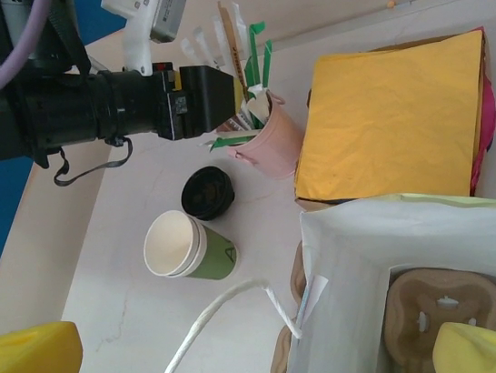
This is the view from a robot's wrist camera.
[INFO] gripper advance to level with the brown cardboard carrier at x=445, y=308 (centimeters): 22.7
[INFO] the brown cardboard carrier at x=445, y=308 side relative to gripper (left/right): right
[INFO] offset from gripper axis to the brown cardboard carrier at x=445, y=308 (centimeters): right 20.3 and down 19.1
